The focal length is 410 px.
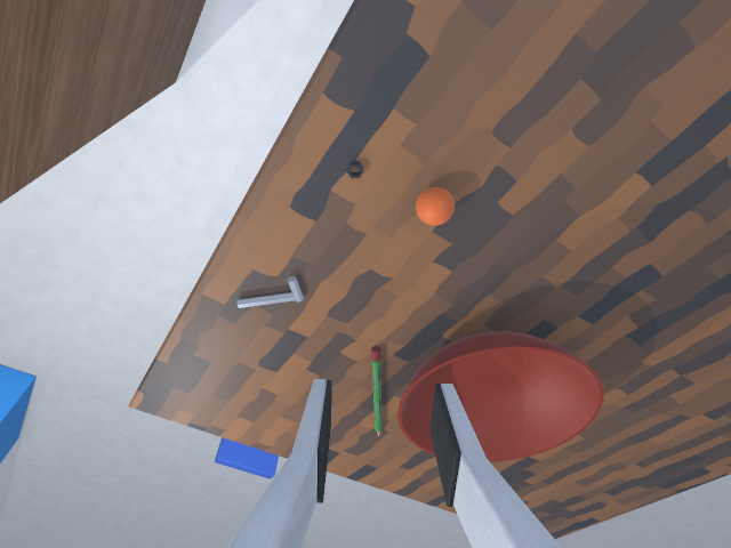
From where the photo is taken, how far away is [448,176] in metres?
0.27

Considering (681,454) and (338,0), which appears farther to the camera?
(338,0)

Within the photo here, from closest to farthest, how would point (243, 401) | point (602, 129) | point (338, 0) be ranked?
point (602, 129) → point (243, 401) → point (338, 0)

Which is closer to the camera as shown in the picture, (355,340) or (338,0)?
(355,340)

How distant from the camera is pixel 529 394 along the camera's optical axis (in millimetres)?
397

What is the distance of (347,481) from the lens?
7.500 ft

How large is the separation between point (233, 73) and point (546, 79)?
0.93 meters

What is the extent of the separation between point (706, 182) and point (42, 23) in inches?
24.05

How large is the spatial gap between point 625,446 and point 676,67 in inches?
16.85

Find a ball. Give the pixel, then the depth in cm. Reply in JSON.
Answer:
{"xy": [435, 206], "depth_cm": 25.7}

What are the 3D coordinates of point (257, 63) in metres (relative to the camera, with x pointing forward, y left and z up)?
(0.961, 0.254, 0.496)

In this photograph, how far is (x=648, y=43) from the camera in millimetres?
220

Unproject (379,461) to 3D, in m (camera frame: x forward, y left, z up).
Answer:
(0.509, -0.018, -0.234)

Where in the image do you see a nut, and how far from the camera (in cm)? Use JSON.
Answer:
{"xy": [355, 174], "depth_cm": 26.7}

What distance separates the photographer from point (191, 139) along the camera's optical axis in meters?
1.08

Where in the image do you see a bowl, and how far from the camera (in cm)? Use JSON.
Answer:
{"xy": [506, 393], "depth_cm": 40.7}

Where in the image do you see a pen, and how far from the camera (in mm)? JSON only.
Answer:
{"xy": [377, 388], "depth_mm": 401}

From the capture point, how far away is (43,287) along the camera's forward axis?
55.38 inches

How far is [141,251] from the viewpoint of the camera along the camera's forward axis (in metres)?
1.31

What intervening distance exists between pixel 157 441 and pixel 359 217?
2.21 meters

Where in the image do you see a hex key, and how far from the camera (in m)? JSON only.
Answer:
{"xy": [274, 298], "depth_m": 0.331}

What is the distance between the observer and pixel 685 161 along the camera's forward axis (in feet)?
0.86
